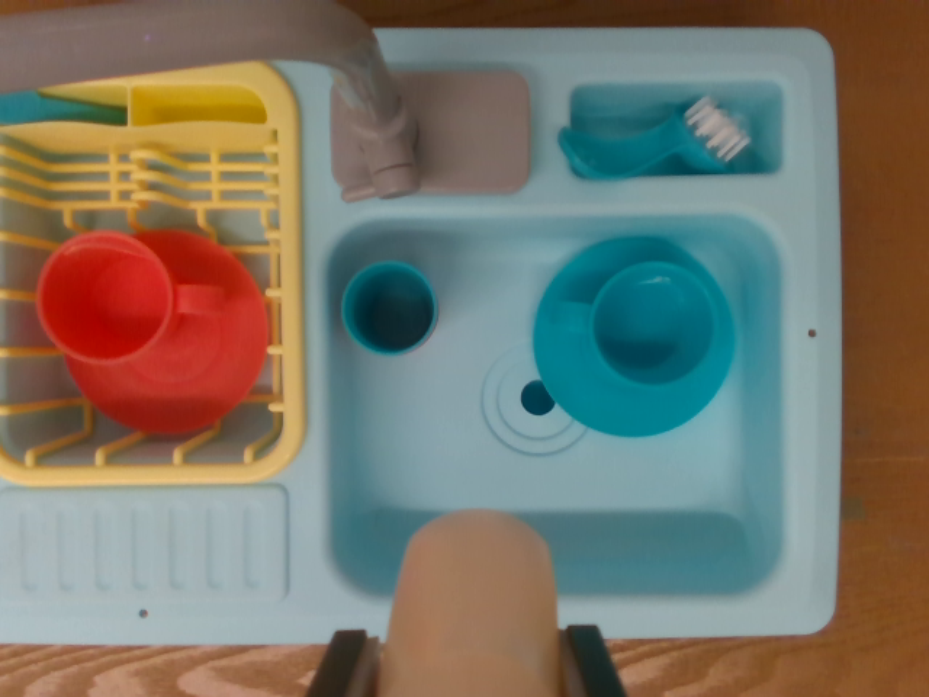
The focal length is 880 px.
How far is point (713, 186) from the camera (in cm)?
39.0
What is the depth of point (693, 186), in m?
0.390
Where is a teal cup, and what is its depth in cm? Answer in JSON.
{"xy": [388, 301], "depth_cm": 43.6}
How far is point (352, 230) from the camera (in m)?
0.391
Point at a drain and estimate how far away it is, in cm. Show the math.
Position in the image: (524, 417)
Endpoints: (495, 364), (554, 452)
Apparent span = √((554 - 495)² + (452 - 364)²) = 106 px
Real span ≈ 5.4 cm
Distance = focal length × real span / apparent span = 880 × 5.4 / 106 = 44.8 cm
